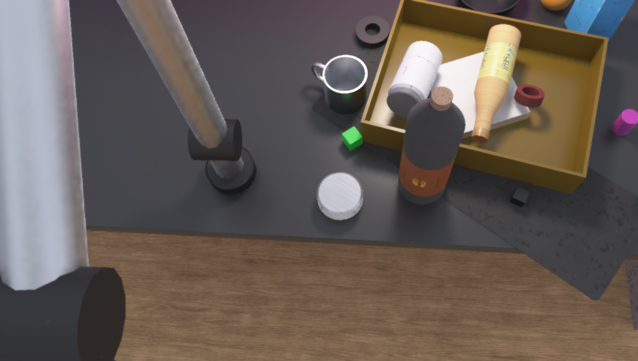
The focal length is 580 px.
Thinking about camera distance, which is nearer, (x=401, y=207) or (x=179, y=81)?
(x=179, y=81)

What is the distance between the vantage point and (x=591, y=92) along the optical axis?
1079 millimetres

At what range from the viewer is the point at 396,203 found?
107.1 cm

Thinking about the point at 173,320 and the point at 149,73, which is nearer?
the point at 149,73

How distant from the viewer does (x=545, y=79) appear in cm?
114.6

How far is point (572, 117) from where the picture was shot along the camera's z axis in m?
1.109

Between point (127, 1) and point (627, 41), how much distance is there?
100.3 cm

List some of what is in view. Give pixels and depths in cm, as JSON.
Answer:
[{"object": "mug", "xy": [343, 80], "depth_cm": 117.7}, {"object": "bottle", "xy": [430, 147], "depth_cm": 85.1}, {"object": "can", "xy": [339, 195], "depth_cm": 104.8}]

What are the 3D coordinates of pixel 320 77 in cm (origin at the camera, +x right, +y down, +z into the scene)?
(0.4, -20.6, 115.8)

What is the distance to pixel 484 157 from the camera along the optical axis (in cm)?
103.1

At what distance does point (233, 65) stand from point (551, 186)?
2.221 ft

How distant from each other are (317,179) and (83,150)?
0.481 m

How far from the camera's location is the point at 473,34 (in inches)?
46.94

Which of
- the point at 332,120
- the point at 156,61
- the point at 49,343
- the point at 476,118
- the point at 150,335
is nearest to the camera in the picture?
the point at 49,343

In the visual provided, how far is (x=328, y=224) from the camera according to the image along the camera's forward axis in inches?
41.92

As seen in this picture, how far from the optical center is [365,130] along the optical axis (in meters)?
1.081

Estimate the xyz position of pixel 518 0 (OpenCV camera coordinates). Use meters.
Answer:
(0.403, -0.364, 1.163)

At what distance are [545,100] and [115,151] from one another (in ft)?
2.819
